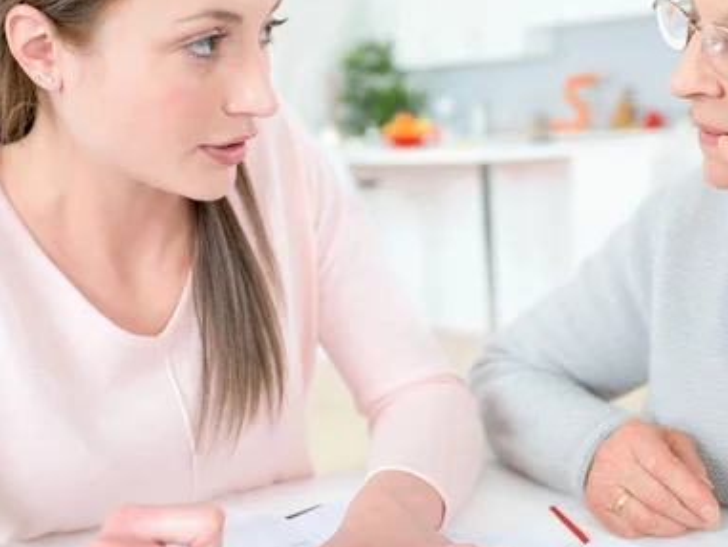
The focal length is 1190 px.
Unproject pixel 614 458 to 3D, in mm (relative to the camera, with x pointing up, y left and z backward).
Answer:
(-185, -251, -1198)

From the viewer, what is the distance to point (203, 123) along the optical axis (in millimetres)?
1192

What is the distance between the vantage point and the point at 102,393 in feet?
4.15

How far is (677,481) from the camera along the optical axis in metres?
1.13

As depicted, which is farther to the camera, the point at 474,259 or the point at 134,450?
the point at 474,259

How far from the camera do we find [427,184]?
6.44m

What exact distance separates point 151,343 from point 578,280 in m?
0.54

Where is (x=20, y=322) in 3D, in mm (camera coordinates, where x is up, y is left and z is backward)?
(-50, 353, -1235)

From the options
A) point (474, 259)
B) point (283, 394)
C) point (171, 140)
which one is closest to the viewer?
point (171, 140)

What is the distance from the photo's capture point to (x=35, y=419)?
122cm

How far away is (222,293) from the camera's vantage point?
1.35 meters

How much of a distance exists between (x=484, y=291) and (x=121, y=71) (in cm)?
519

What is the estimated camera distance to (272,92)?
119cm

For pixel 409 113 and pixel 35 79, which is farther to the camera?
pixel 409 113

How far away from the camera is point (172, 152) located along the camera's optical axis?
1.20 metres

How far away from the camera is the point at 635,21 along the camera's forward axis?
635 cm

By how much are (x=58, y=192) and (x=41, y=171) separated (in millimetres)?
30

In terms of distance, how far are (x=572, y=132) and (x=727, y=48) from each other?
5401 mm

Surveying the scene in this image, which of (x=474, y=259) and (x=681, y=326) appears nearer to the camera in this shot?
(x=681, y=326)

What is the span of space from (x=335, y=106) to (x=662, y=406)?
6.63 m

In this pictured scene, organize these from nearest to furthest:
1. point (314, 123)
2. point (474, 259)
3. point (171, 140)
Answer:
1. point (171, 140)
2. point (474, 259)
3. point (314, 123)

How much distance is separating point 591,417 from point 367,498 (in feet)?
1.00

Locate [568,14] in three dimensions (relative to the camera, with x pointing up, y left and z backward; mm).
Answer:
(1371, -1083, -6269)
